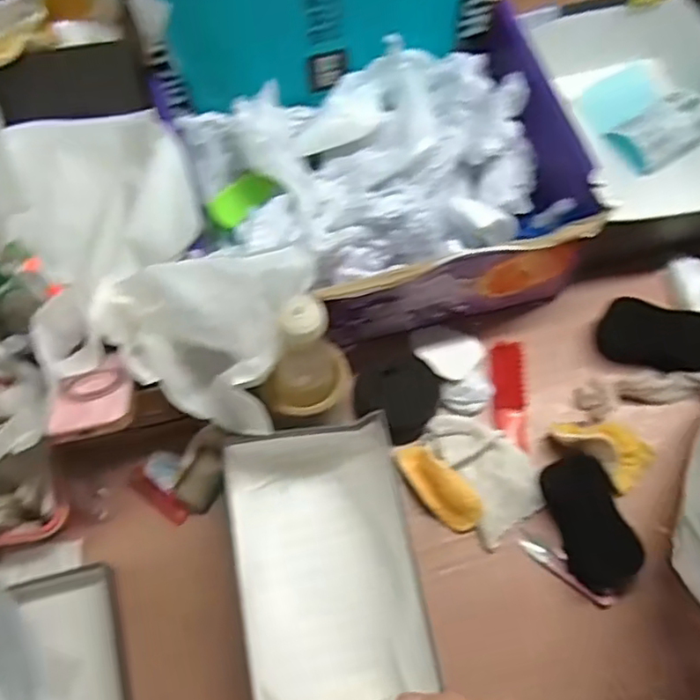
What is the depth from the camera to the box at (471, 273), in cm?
68.2
